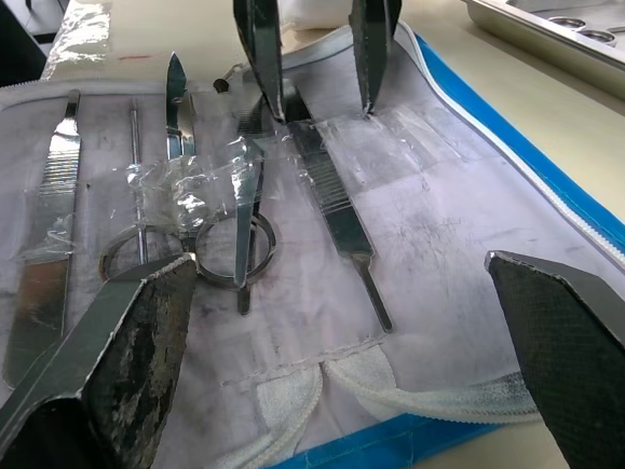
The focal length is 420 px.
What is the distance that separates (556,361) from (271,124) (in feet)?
0.361

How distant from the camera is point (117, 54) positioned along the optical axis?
213 millimetres

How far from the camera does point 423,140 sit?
14.2cm

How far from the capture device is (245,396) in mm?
87

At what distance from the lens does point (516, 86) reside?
0.186 metres

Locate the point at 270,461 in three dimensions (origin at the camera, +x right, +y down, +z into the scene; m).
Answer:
(-0.008, 0.043, 0.079)

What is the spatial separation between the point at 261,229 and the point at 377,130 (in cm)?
5.9

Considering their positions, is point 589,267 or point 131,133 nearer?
point 589,267

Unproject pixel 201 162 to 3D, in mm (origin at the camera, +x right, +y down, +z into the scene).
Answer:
(-35, -23, 133)

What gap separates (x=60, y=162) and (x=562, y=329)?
0.142 metres

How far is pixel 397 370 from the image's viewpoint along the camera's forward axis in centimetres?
9.1

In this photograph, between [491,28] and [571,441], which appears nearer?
[571,441]

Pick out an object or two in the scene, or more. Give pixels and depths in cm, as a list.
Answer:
- instruments (239, 225): 11.5 cm

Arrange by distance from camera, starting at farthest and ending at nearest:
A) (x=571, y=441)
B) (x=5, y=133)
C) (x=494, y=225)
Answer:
1. (x=5, y=133)
2. (x=494, y=225)
3. (x=571, y=441)

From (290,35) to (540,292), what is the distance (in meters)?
0.195

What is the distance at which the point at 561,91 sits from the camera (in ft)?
0.606

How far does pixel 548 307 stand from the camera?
0.078 m

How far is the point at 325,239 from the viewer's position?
0.115m
